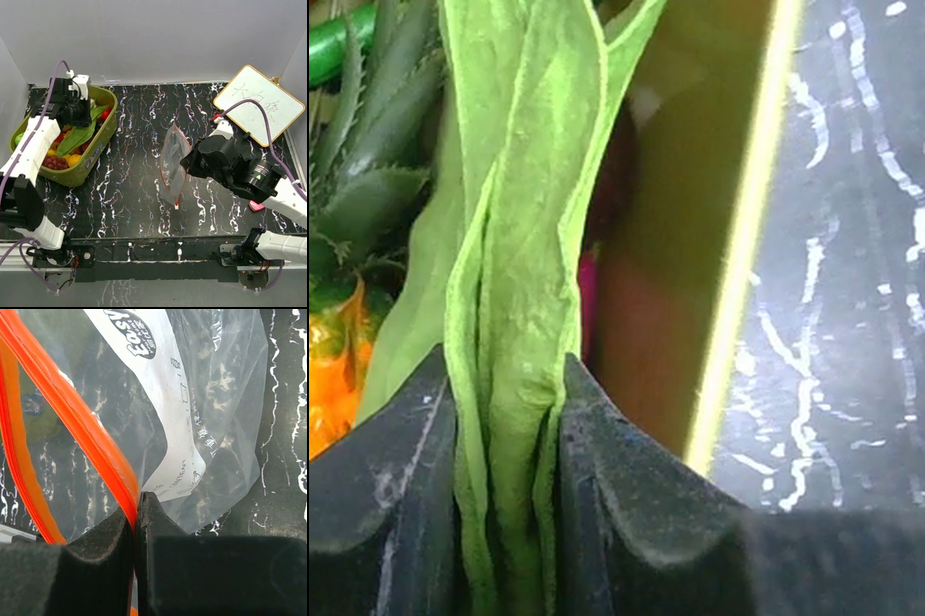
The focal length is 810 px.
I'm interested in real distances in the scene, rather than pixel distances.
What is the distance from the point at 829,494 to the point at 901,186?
0.137 metres

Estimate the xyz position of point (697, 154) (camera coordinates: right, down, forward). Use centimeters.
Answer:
(1.8, -3.6, 19.0)

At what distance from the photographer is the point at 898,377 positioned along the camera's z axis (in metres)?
0.368

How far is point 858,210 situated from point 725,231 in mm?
199

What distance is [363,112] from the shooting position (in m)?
0.204

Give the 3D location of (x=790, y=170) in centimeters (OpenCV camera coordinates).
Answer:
(7.2, -5.9, 34.5)

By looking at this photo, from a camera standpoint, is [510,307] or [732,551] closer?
[732,551]

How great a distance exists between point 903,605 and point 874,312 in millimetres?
343

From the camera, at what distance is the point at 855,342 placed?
362 millimetres

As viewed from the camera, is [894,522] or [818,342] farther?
[818,342]

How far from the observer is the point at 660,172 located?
0.210m

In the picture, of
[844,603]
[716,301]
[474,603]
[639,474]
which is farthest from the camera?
[716,301]

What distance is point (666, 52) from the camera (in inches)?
8.32

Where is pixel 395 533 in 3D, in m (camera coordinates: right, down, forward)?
(-0.019, 0.020, 0.069)

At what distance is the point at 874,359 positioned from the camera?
36.5 cm

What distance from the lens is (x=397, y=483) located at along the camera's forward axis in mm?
83

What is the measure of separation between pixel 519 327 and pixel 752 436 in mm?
257

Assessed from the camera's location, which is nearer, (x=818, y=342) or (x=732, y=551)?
(x=732, y=551)

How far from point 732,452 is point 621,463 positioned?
27.4 centimetres

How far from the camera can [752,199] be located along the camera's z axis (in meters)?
0.169

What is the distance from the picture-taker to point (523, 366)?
11.7 centimetres

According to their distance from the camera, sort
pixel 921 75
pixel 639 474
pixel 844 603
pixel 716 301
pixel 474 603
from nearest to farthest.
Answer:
pixel 844 603 → pixel 639 474 → pixel 474 603 → pixel 716 301 → pixel 921 75

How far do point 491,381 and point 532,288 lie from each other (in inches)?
0.61
